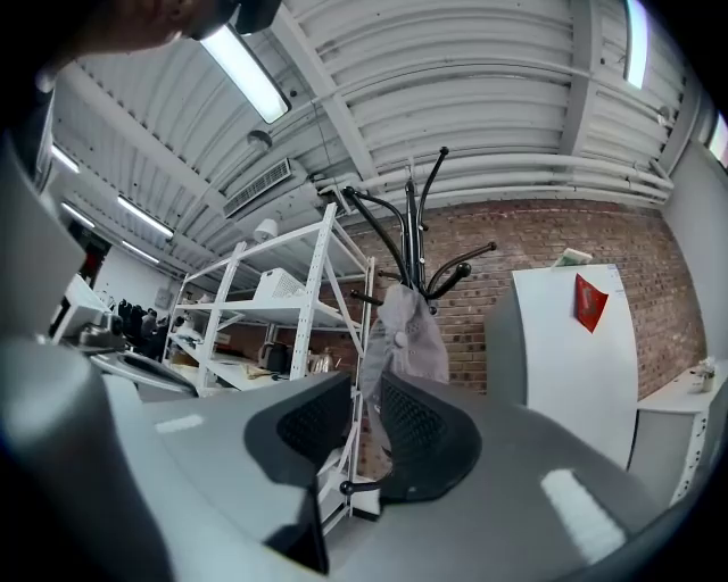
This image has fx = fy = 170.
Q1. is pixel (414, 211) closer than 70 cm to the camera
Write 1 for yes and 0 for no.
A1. 1

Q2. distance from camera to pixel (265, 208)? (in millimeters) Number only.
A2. 1621

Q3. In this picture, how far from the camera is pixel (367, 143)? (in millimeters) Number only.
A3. 1251

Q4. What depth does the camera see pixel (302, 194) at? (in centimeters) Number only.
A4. 145.1

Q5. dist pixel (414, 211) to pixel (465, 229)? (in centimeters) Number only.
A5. 109.1

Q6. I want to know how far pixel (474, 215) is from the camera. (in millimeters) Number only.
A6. 1242

